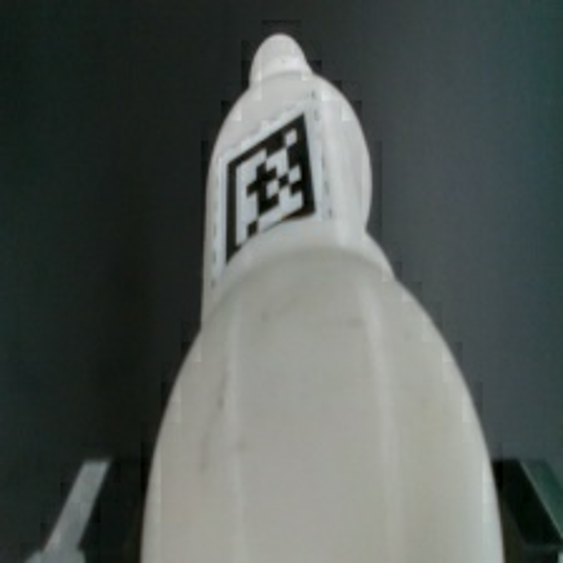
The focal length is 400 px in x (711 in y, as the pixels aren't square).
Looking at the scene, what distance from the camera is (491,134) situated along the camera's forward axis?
10.35 inches

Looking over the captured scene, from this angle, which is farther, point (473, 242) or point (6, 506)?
point (473, 242)

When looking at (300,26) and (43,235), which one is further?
(300,26)

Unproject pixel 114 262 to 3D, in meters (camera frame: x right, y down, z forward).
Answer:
(-0.093, -0.004, 0.217)

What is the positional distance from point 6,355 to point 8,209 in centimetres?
4.3

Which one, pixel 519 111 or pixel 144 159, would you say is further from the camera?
pixel 519 111

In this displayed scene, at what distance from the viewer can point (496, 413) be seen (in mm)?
252

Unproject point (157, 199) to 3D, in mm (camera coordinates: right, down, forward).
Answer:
(-72, -24, 223)

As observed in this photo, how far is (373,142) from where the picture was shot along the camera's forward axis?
248mm

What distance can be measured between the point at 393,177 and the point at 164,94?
0.14m

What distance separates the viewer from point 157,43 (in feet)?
0.75

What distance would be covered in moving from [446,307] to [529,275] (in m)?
0.06

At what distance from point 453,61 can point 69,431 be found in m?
0.26

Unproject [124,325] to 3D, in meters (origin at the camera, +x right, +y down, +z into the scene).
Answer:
(-0.087, 0.015, 0.216)

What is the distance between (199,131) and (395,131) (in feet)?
0.40

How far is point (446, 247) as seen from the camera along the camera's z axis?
0.827 ft

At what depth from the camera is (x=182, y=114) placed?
22.9 centimetres

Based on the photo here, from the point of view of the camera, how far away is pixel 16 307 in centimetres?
20.8

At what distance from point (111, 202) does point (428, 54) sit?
201 millimetres

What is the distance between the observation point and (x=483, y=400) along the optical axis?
0.822 ft

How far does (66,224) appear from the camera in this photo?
214 mm
